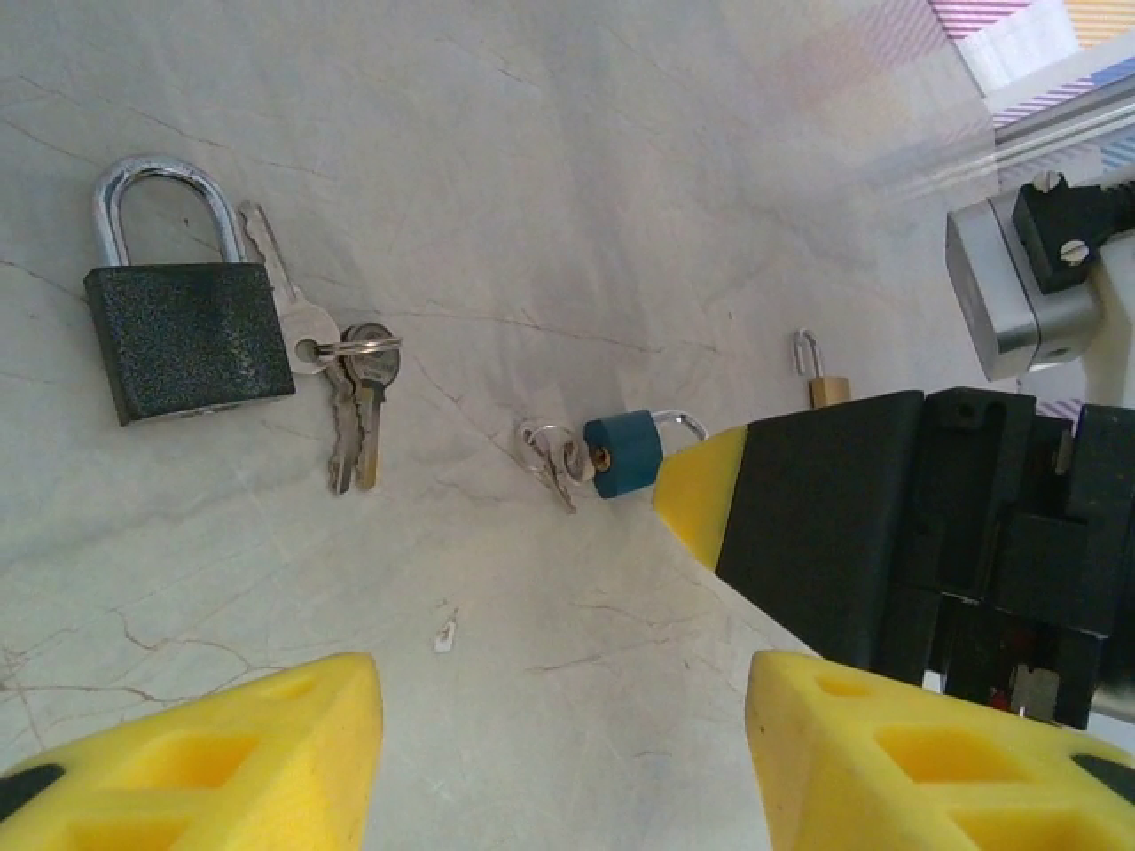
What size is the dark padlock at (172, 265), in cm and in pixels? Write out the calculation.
Real span ≈ 5.1 cm
Opposite edges: (147, 157), (207, 412)
Span in pixels = √((207 - 147)² + (412 - 157)²) = 262 px
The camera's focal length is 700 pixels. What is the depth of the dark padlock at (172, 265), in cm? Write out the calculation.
Depth = focal length × real span / span in pixels = 700 × 5.1 / 262 = 13.6 cm
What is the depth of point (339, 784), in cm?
7.7
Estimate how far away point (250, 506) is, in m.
0.145
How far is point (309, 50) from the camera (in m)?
0.168
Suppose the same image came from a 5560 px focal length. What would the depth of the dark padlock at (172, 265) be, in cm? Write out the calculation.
Depth = focal length × real span / span in pixels = 5560 × 5.1 / 262 = 108.2 cm
